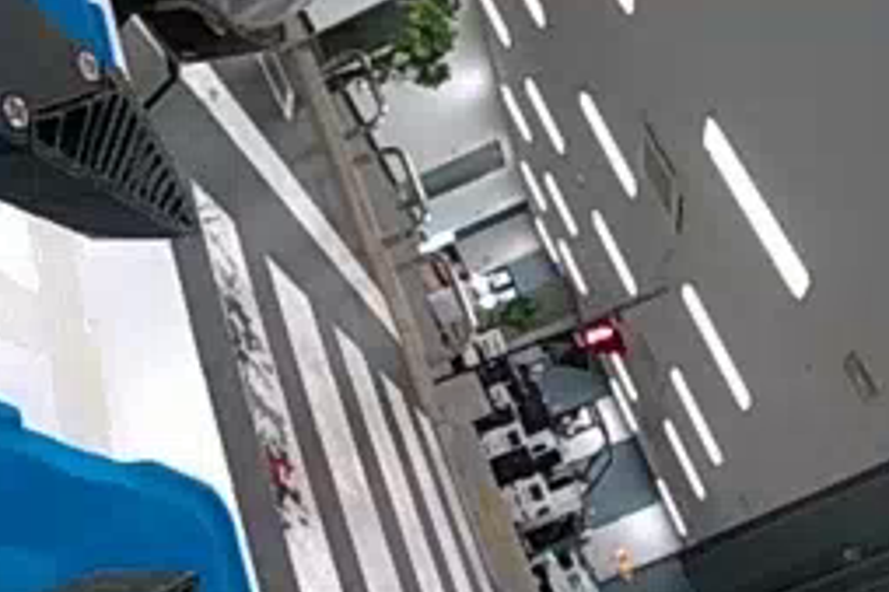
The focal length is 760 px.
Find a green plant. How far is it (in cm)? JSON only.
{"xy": [425, 36], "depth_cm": 762.8}
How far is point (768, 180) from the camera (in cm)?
430.7
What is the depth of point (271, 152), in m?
5.158
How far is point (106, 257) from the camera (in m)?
0.600
